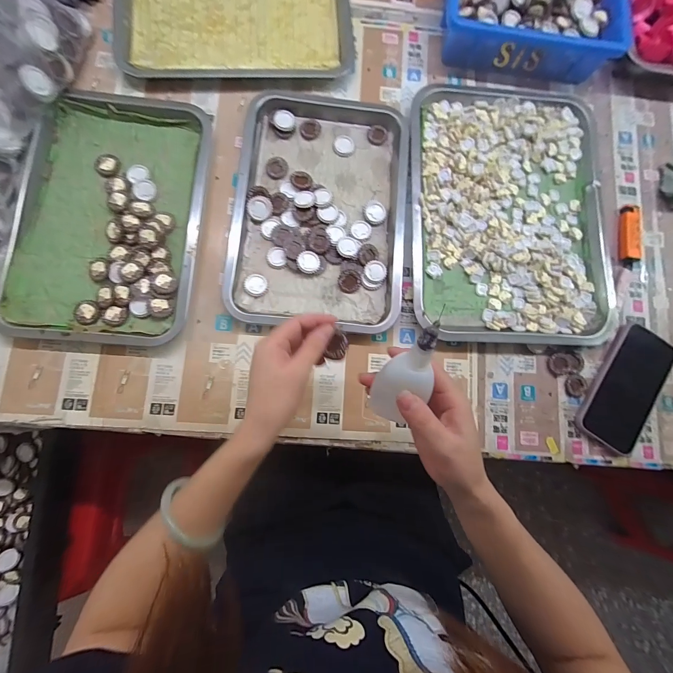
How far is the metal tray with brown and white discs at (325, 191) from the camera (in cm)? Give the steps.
Edge pixels: (347, 99), (347, 332)
Actual span ≈ 29.4 cm
Span in the image = 332 − 99 = 233 px
Focal length ≈ 310 px
Distance = focal length × actual span / span in the image = 310 × 29.4 / 233 = 39.1 cm
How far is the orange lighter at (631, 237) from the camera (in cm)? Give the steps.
Edge pixels: (629, 205), (630, 269)
Actual span ≈ 8.7 cm
Span in the image = √((630 − 629)² + (269 − 205)²) = 64 px
Distance = focal length × actual span / span in the image = 310 × 8.7 / 64 = 42.1 cm
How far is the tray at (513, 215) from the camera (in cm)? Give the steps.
Edge pixels: (513, 88), (513, 343)
Actual span ≈ 33.7 cm
Span in the image = 343 − 88 = 255 px
Distance = focal length × actual span / span in the image = 310 × 33.7 / 255 = 41.0 cm
